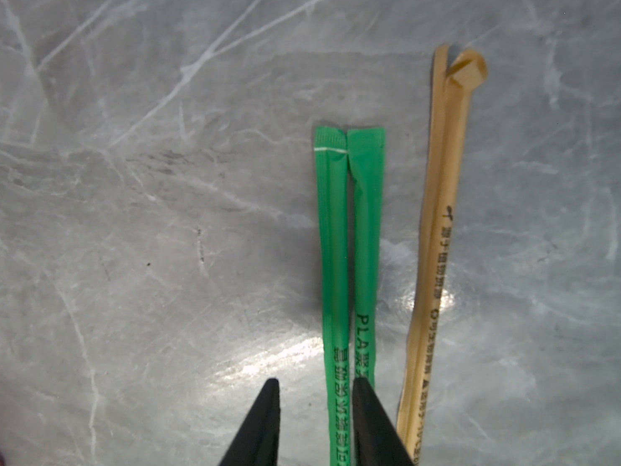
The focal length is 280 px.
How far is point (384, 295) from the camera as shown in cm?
11.6

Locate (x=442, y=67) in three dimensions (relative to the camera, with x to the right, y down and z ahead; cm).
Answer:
(4.7, -5.5, 9.9)

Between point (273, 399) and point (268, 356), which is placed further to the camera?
point (268, 356)

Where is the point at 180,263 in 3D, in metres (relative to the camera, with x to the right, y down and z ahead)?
(-0.056, 0.012, 0.123)

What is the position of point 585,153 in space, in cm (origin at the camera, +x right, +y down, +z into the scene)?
(10.1, -2.7, 10.0)

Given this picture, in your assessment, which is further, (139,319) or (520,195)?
(139,319)

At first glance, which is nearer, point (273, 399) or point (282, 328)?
point (273, 399)

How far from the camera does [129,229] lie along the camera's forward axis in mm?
123

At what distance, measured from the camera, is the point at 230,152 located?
0.370 feet

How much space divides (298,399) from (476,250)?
9.8 centimetres

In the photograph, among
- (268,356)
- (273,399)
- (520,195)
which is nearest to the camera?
(273,399)

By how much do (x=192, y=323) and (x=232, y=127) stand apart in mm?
81

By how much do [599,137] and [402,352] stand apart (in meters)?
0.105

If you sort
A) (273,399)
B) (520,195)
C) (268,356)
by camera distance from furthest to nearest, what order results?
(268,356), (520,195), (273,399)

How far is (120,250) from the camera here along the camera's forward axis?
0.125 meters

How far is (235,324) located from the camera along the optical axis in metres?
0.125

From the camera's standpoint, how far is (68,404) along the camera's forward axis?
14.1cm

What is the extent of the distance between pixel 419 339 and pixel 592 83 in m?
0.107

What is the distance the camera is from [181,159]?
0.378 feet

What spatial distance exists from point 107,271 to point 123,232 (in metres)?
0.019

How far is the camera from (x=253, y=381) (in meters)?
0.129

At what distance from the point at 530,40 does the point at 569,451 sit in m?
0.157

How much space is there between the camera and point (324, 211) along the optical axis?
0.111m
